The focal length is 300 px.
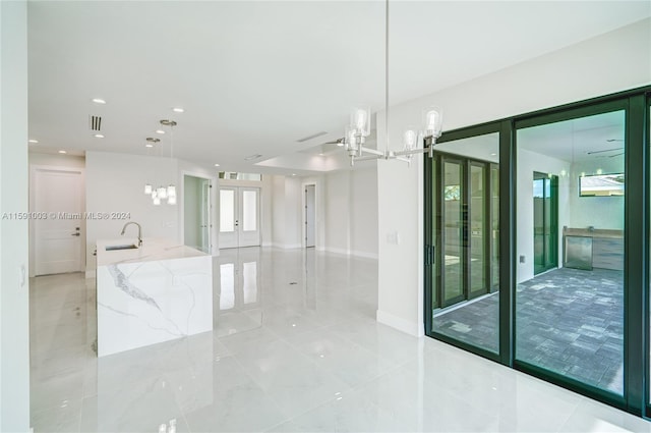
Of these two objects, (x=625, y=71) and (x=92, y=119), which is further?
(x=92, y=119)

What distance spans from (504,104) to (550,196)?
36.5 inches

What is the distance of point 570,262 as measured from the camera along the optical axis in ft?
8.82

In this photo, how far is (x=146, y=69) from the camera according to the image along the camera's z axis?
9.12 ft

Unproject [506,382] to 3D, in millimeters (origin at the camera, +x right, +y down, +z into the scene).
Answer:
(1519, 1395, 2564)

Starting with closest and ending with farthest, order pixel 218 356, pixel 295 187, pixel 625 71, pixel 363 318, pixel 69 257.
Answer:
pixel 625 71 < pixel 218 356 < pixel 363 318 < pixel 69 257 < pixel 295 187

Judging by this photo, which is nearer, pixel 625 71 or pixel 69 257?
pixel 625 71

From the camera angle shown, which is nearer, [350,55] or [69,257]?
[350,55]

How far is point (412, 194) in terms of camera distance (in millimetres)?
3504

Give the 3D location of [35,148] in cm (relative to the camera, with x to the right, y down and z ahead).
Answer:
(-574, -135, 602)

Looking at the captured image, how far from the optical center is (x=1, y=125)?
146cm

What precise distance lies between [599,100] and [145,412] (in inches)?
159

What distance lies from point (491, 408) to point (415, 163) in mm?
2345

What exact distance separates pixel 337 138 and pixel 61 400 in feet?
15.5

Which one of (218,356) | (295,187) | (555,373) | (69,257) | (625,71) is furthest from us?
(295,187)

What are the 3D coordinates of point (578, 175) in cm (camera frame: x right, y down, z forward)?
(212, -34, 255)

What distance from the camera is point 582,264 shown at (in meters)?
2.59

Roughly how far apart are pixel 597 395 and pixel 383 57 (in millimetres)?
3136

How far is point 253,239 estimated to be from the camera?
37.6ft

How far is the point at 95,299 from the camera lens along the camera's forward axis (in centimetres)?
498

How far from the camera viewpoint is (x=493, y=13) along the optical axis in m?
2.02

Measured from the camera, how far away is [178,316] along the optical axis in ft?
11.5

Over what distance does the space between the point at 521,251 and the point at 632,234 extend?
797mm
